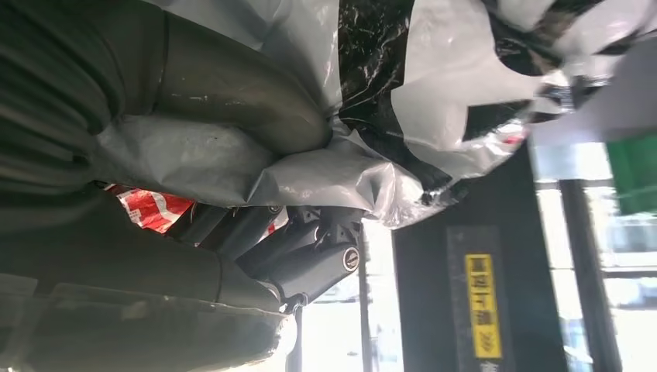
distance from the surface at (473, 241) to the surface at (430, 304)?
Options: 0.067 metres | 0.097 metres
0.067 metres
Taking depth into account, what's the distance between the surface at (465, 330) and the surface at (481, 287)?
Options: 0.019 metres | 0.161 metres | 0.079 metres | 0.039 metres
0.039 metres
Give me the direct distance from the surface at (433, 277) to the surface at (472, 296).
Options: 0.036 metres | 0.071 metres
0.036 metres
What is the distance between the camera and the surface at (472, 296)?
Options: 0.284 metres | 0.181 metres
0.284 metres
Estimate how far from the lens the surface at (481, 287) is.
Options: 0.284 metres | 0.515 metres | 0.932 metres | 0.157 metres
0.284 metres
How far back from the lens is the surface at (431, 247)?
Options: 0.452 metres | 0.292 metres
0.292 metres
